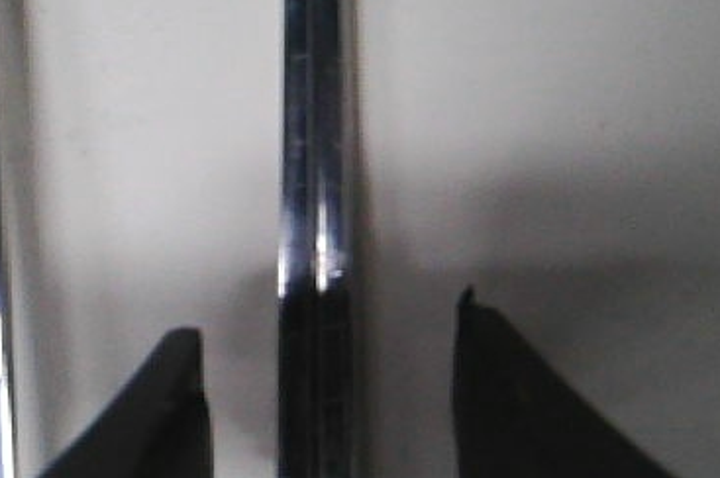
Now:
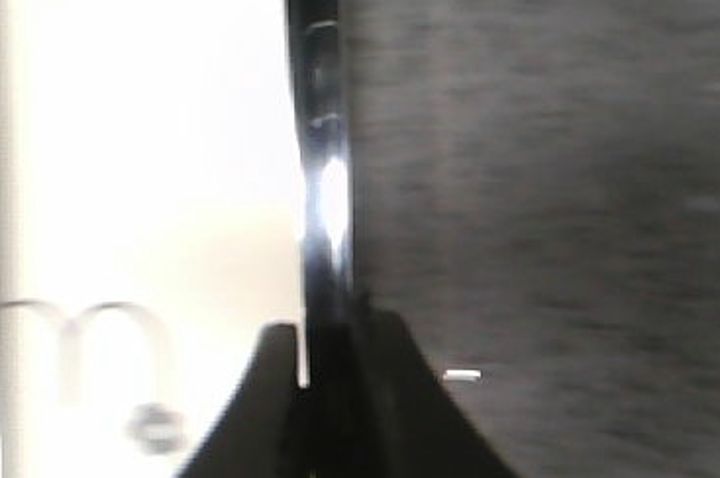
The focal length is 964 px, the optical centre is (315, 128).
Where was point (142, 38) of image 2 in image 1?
[636, 128]
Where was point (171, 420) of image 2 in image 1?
out of view
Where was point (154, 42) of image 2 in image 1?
[660, 136]
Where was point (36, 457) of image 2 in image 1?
out of view
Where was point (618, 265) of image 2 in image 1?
out of view
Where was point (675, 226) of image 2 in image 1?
out of view
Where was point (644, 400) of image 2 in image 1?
out of view
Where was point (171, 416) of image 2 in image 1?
out of view
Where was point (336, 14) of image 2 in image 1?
out of view
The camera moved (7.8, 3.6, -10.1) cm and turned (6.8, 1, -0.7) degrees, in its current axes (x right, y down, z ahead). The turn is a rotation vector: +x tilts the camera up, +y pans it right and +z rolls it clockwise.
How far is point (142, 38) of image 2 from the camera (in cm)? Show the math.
In image 1: (636, 128)
Lens distortion: small
Without the rotation = (636, 128) rotated by (-6.8, -1, 0.7) degrees = (619, 246)
Shift in x = 619 - 142 = 477 px
Pixels from centre = 619 - 315 = 304 px
Depth = (focal length * move right - pixels from centre * move ahead) / shift = (964 * 7.8 - 304 * (-10.1)) / 477 = (7519.2 - (-3070.4)) / 477 = 10589.6 / 477 = 22.2 cm
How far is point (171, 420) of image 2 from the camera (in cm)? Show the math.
In image 1: out of view, so can't triangulate
Estimated depth ≈ 21.4 cm
